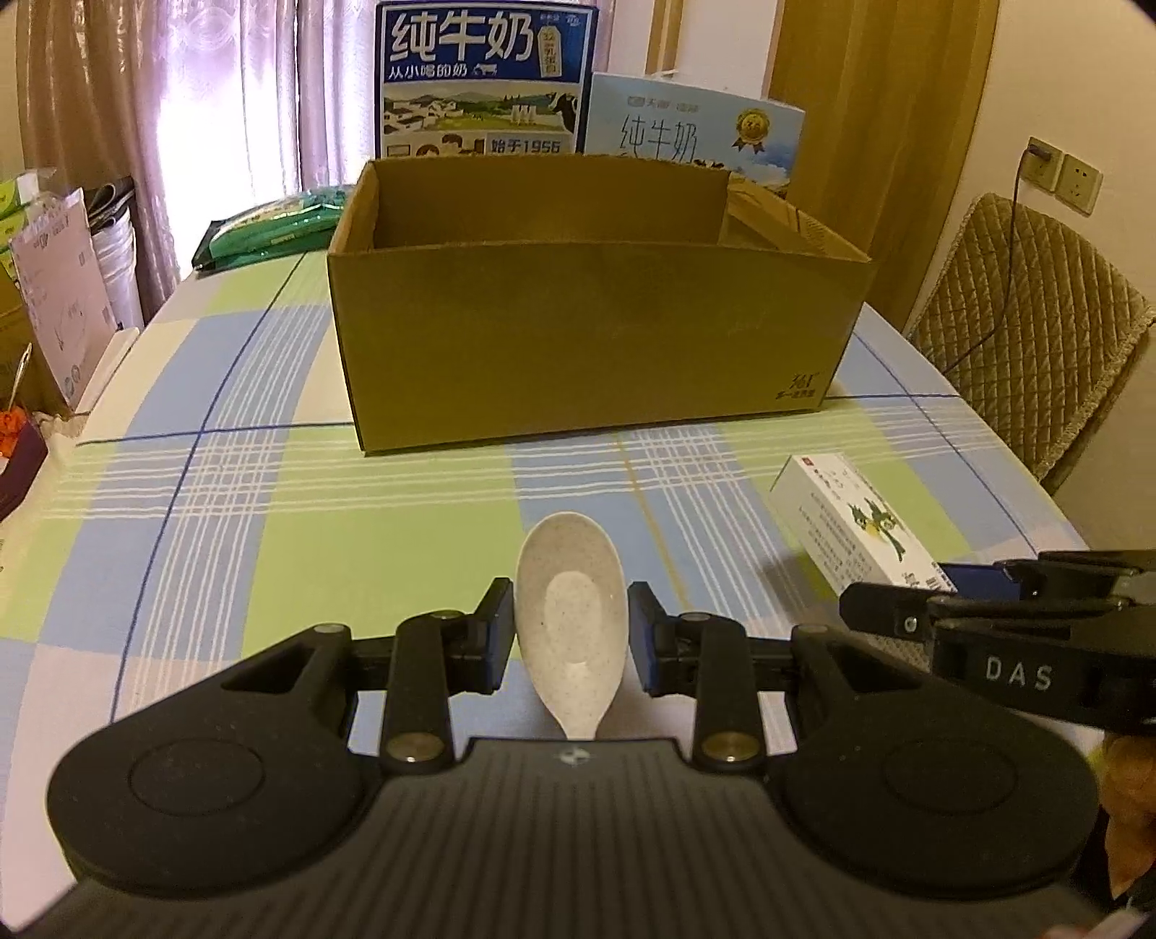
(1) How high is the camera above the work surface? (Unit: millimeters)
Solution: 225
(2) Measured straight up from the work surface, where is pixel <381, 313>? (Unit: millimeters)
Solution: 94
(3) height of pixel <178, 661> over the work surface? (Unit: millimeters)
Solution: 0
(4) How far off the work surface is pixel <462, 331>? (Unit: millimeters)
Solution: 80
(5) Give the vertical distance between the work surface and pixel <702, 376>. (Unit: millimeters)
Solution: 39
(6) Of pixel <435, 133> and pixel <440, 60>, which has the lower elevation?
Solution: pixel <435, 133>
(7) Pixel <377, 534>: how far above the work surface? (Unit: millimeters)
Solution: 0
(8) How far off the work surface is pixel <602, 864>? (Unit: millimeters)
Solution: 168
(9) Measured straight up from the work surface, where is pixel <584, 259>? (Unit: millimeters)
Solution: 119
